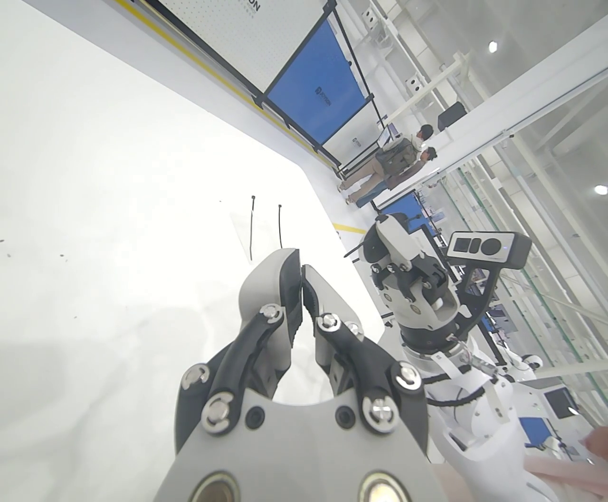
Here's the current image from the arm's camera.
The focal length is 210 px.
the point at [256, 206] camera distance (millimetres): 395
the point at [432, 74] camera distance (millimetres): 3278
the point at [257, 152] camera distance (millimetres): 492
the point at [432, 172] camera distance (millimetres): 2920
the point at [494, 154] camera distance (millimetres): 3208
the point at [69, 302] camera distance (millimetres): 152
